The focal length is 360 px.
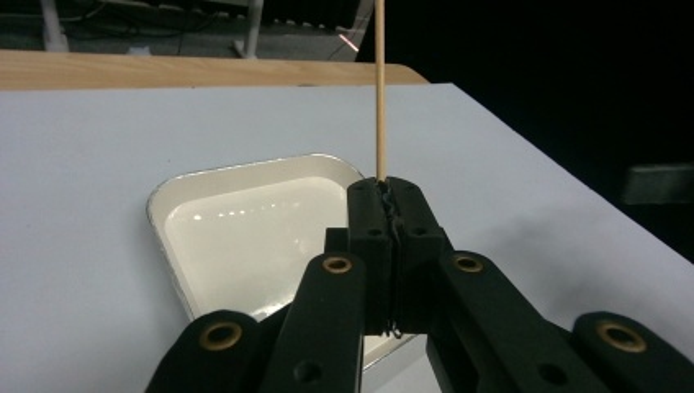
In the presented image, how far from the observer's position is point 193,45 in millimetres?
1619

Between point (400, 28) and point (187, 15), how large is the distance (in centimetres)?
123.1

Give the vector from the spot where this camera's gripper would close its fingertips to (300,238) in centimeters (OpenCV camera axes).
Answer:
(-4.0, 2.0, 12.2)

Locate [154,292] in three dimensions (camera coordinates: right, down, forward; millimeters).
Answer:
(-99, 49, 181)

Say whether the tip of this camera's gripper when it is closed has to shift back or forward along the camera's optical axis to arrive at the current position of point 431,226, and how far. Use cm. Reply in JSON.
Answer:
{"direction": "back", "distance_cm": 3.2}

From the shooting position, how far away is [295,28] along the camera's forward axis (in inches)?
84.01

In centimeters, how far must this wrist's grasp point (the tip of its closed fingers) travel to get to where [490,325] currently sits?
6.0

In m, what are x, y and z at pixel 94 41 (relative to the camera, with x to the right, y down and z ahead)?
(-1.001, -0.614, 1.394)

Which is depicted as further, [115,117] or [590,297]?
[590,297]

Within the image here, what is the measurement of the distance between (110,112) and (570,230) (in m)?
0.427

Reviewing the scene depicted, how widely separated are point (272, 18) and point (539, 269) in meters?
2.115

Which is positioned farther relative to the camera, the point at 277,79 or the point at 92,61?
the point at 277,79

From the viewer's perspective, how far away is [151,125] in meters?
0.269

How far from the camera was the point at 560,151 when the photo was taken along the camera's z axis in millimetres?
770

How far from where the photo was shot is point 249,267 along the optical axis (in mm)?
208

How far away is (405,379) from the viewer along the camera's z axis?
0.191 metres

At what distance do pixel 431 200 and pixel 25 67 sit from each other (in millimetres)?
365

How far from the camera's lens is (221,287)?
0.193m

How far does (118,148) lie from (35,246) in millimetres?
87

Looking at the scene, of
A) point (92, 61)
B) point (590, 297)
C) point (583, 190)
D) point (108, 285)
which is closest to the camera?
point (108, 285)

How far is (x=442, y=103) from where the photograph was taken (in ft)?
1.587

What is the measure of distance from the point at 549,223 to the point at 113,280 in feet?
1.203

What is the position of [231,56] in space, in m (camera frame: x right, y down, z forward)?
(-0.539, -0.656, 1.653)

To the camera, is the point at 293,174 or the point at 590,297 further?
the point at 590,297

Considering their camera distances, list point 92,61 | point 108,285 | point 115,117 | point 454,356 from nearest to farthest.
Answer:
point 454,356 → point 108,285 → point 115,117 → point 92,61

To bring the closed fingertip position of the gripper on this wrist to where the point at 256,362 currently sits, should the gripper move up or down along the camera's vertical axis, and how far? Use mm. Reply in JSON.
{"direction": "down", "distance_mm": 18}

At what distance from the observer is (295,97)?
368 mm
